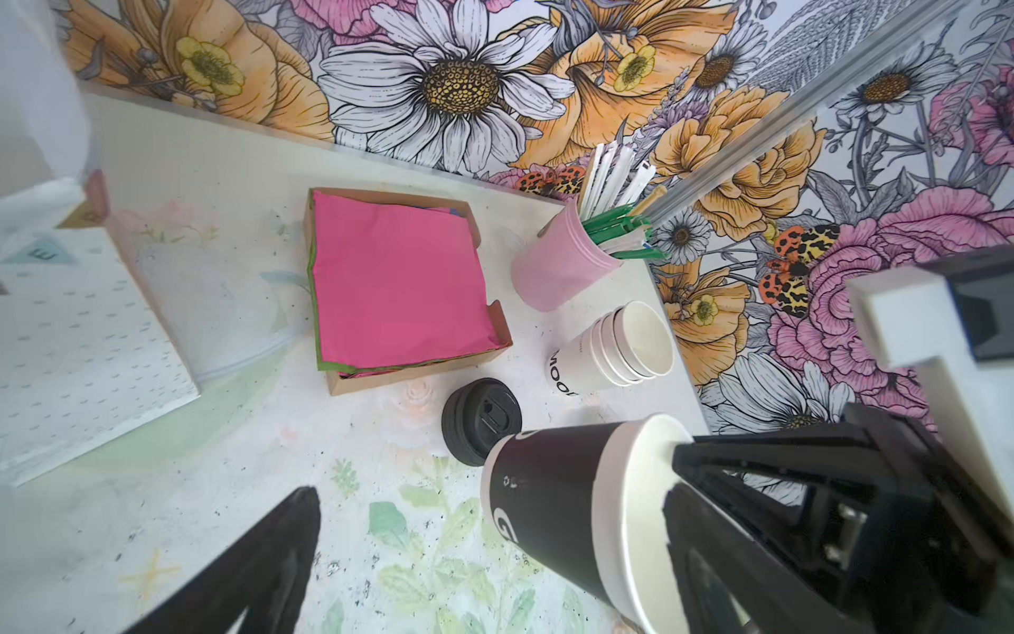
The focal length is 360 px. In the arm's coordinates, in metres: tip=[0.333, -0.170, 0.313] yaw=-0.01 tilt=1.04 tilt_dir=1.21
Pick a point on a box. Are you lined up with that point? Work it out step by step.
Box: pixel (339, 386)
Spot straight below the gripper: (330, 506)
Error right in the picture ≈ -0.016 m, after correcting for the viewing angle (in raw pixels, the point is right of the landing spot)
Error up in the picture ≈ 0.097 m
Picture right, in the arm's axes = (cos(yaw), sin(yaw)) = (cos(-0.01), sin(-0.01)) = (1.000, -0.010)
Picture up, in the arm's axes = (-sin(yaw), cos(yaw)) = (0.010, 1.000)
Move = error right * picture right + error up * picture up = -0.016 * (1.000, -0.010) + 0.097 * (0.010, 1.000) = (-0.015, 0.097) m
Goal = tip + move = (0.333, -0.170) + (-0.015, 0.097) = (0.318, -0.073) m
Distance to move = sqrt((-0.015)^2 + 0.097^2) = 0.098 m
Lined up (within 0.02 m)? 0.098 >= 0.02, so no
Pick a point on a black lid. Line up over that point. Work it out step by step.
Black lid: pixel (480, 408)
Spot straight below the gripper: (330, 506)
Error right in the picture ≈ 0.132 m
Error up in the picture ≈ 0.090 m
Picture right, in the arm's axes = (cos(yaw), sin(yaw)) = (cos(-0.01), sin(-0.01)) = (1.000, -0.010)
Picture up, in the arm's axes = (-sin(yaw), cos(yaw)) = (0.010, 1.000)
Move = error right * picture right + error up * picture up = 0.132 * (1.000, -0.010) + 0.090 * (0.010, 1.000) = (0.133, 0.089) m
Goal = tip + move = (0.333, -0.170) + (0.133, 0.089) = (0.466, -0.081) m
Distance to move = sqrt(0.133^2 + 0.089^2) = 0.160 m
Already lined up (within 0.02 m)? 0.160 >= 0.02, so no
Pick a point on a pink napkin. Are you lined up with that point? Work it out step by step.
Pink napkin: pixel (399, 282)
Spot straight below the gripper: (330, 506)
Error right in the picture ≈ 0.028 m
Error up in the picture ≈ 0.216 m
Picture right, in the arm's axes = (cos(yaw), sin(yaw)) = (cos(-0.01), sin(-0.01)) = (1.000, -0.010)
Picture up, in the arm's axes = (-sin(yaw), cos(yaw)) = (0.010, 1.000)
Move = error right * picture right + error up * picture up = 0.028 * (1.000, -0.010) + 0.216 * (0.010, 1.000) = (0.030, 0.216) m
Goal = tip + move = (0.333, -0.170) + (0.030, 0.216) = (0.363, 0.046) m
Distance to move = sqrt(0.030^2 + 0.216^2) = 0.218 m
Lined up (within 0.02 m)? 0.218 >= 0.02, so no
